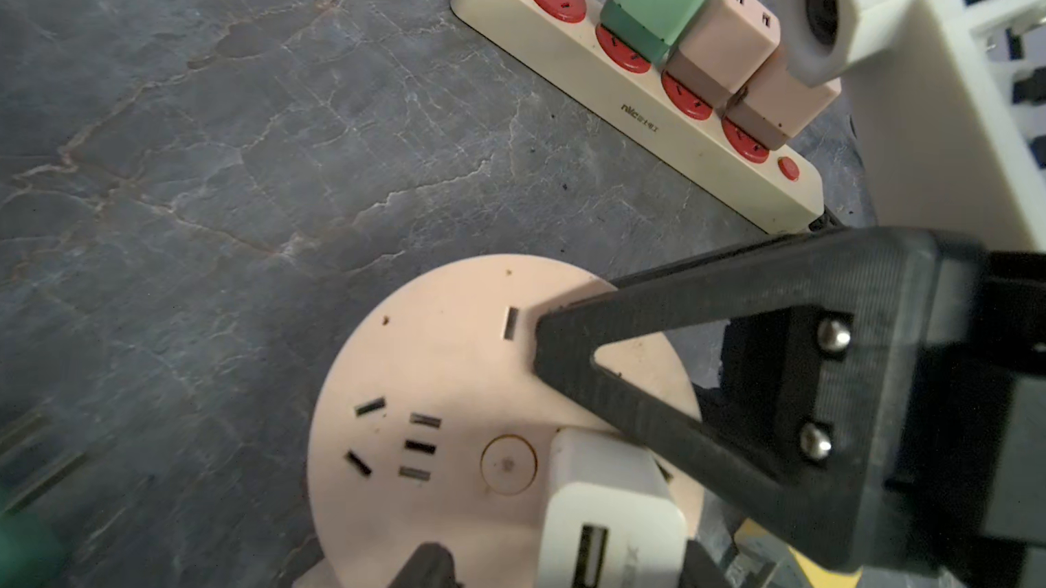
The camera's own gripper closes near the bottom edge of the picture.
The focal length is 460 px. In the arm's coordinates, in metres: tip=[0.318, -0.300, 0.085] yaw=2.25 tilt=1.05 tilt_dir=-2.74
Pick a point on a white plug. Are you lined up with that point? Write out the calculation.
White plug: pixel (614, 520)
Spot straight below the gripper: (549, 566)
Error right in the picture: about -0.001 m
Error up in the picture: about 0.006 m
Picture right, in the arm's axes = (cos(yaw), sin(yaw)) = (cos(2.25), sin(2.25)) = (-0.628, 0.778)
Picture up, in the arm's axes = (-sin(yaw), cos(yaw)) = (-0.778, -0.628)
Move = error right * picture right + error up * picture up = -0.001 * (-0.628, 0.778) + 0.006 * (-0.778, -0.628) = (-0.004, -0.005) m
Target = tip + move = (0.318, -0.300) + (-0.004, -0.005) = (0.314, -0.305) m
Distance to move = sqrt((-0.004)^2 + (-0.005)^2) = 0.006 m
Lined up (within 0.02 m)? 0.006 < 0.02, so yes
